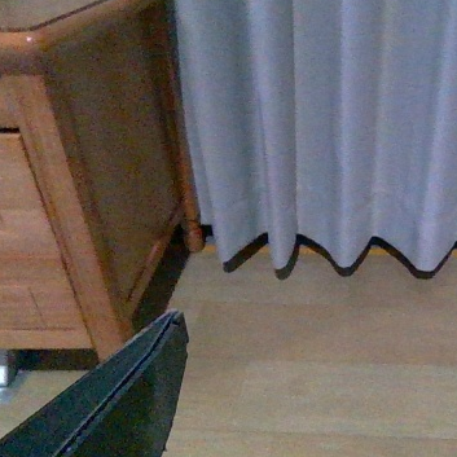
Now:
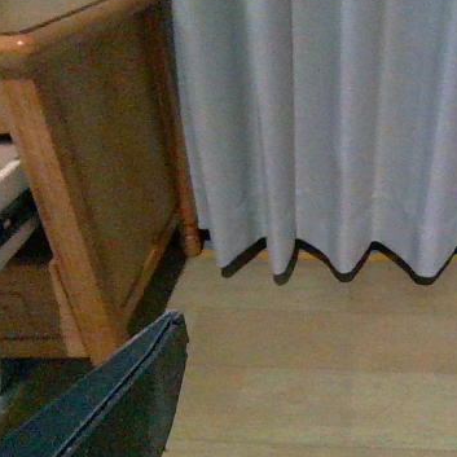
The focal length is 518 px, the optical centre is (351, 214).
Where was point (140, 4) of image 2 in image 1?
[144, 2]
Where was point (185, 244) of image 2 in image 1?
[188, 239]
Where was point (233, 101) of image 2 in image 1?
[235, 98]
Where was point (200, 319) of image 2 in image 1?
[202, 313]
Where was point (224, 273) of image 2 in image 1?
[226, 268]
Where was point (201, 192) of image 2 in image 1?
[203, 188]
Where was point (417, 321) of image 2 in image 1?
[416, 315]
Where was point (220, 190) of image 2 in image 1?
[222, 186]
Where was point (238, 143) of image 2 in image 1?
[240, 139]
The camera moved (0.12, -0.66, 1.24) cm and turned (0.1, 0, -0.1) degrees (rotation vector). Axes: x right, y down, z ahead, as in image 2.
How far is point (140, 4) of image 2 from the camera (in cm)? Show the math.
Same point in image 1: (144, 2)
Lens distortion: small
With the camera's turn undone = (144, 2) rotated by (-0.1, 0, 0.1) degrees = (145, 3)
Parallax in x = 145 − 140 = 5 px, too small to triangulate
Depth by eye ≈ 64.8 cm
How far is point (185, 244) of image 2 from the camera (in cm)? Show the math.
Same point in image 1: (188, 239)
Lens distortion: small
With the camera's turn undone = (188, 239) rotated by (-0.1, 0, 0.1) degrees = (188, 240)
Parallax in y = 240 − 244 = -4 px, too small to triangulate
Depth by eye ≈ 98.1 cm
